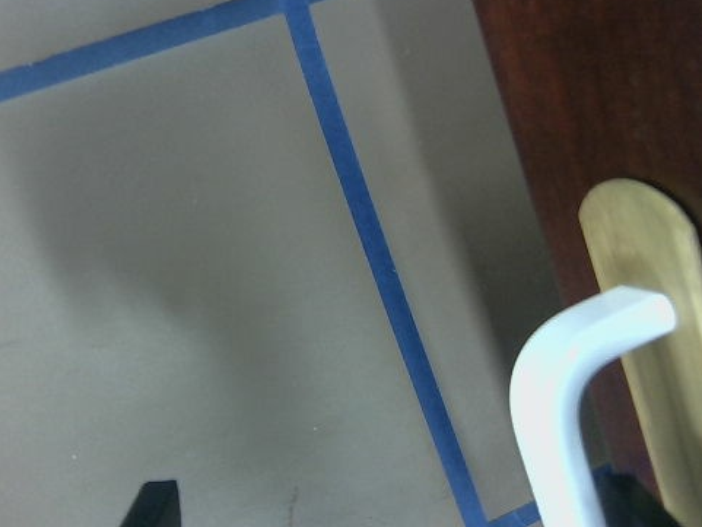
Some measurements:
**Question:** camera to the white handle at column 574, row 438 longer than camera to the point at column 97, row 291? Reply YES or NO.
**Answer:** NO.

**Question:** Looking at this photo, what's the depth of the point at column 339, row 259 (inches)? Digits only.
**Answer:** 10.7

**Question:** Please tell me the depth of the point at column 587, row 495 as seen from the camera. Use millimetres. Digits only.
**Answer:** 141

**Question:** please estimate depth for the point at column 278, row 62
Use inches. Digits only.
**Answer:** 10.2

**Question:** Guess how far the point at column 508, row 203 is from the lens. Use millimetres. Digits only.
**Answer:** 288

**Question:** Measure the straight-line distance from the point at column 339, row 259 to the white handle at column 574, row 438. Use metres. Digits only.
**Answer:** 0.145

